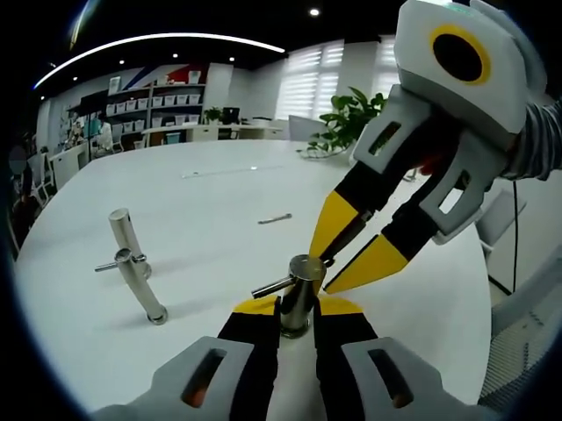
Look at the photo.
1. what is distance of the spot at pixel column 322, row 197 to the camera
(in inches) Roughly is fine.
14
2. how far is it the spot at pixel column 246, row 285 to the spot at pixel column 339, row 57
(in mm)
3726
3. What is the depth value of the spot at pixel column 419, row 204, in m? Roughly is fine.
0.07
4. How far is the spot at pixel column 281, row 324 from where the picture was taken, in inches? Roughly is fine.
4
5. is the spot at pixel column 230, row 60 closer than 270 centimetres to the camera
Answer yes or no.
no
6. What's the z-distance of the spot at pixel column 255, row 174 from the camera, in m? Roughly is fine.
0.42
